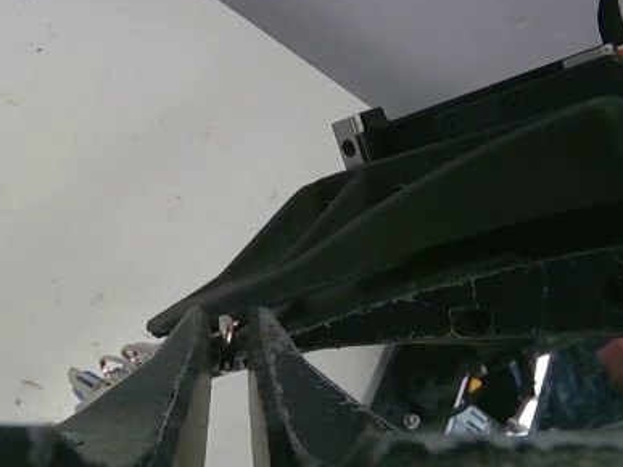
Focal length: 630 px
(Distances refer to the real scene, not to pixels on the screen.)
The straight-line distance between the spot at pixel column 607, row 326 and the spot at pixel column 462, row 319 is 1.2 in.
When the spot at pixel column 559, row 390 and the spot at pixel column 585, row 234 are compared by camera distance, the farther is the spot at pixel column 559, row 390.
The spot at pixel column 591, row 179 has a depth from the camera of 5.7 in.
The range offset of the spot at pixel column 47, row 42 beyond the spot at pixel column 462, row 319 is 17.4 in.
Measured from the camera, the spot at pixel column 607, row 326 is 6.0 in away.
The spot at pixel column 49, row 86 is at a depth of 22.8 in.
